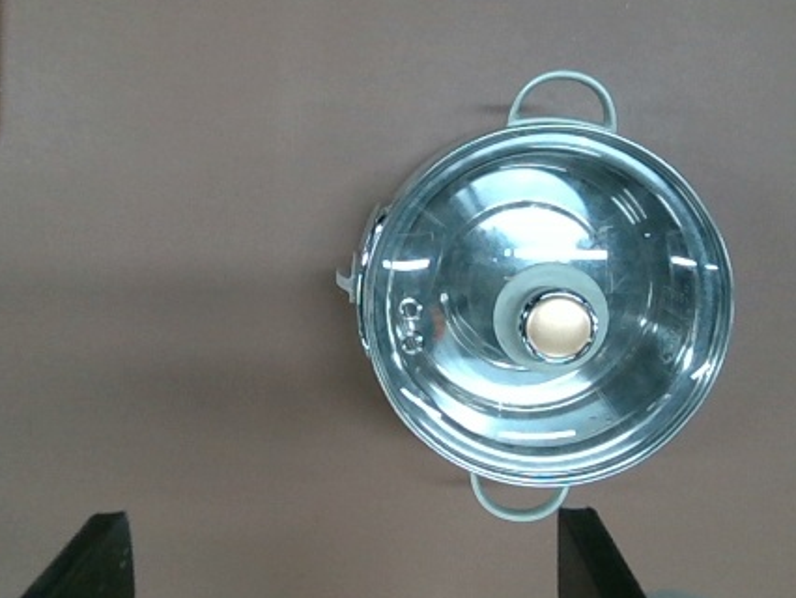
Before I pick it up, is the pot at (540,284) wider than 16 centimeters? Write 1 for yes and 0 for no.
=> 1
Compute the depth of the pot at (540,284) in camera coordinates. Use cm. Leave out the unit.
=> 43.6
